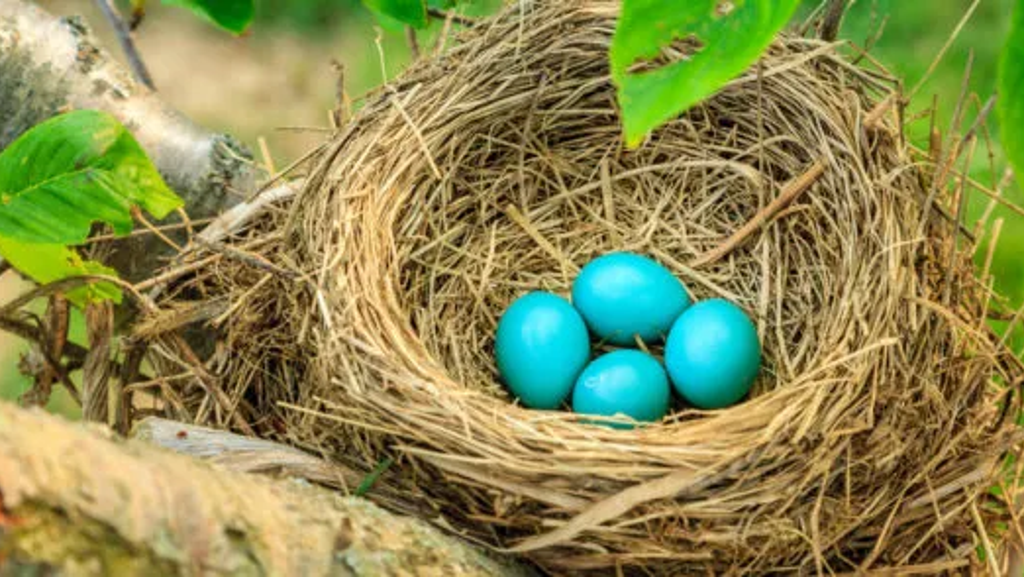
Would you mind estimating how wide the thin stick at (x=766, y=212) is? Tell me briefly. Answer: Looks like 0.1 inches.
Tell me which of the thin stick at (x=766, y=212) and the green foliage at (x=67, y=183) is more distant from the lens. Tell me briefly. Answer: Probably the thin stick.
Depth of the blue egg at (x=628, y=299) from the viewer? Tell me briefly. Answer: Its depth is about 20.3 inches.
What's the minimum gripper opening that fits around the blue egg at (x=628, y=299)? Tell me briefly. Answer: The blue egg at (x=628, y=299): about 1.0 inches.
